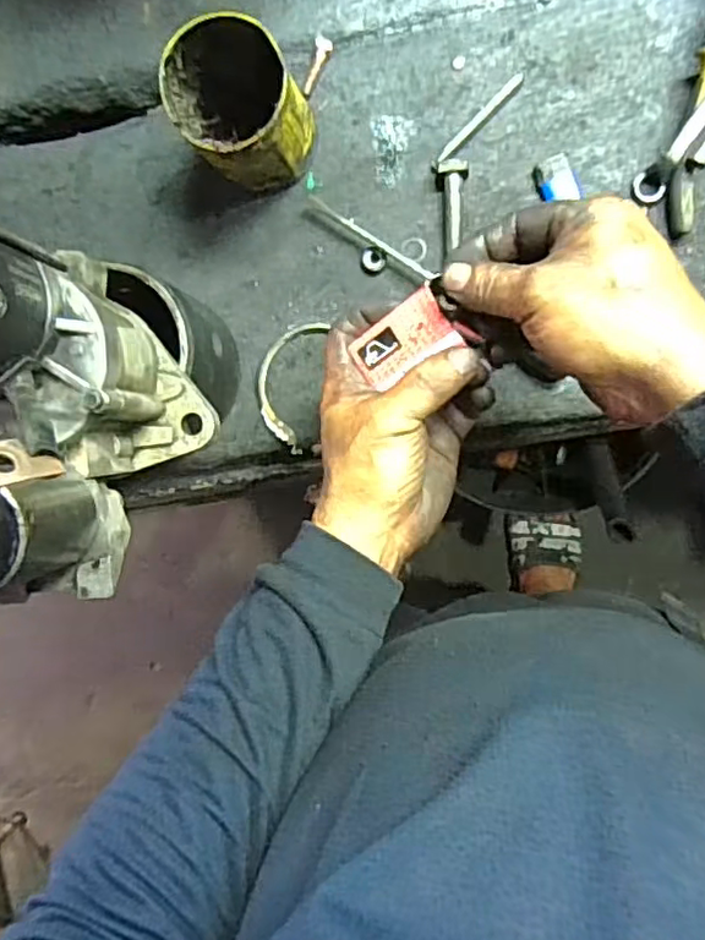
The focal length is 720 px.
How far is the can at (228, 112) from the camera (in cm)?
47.2
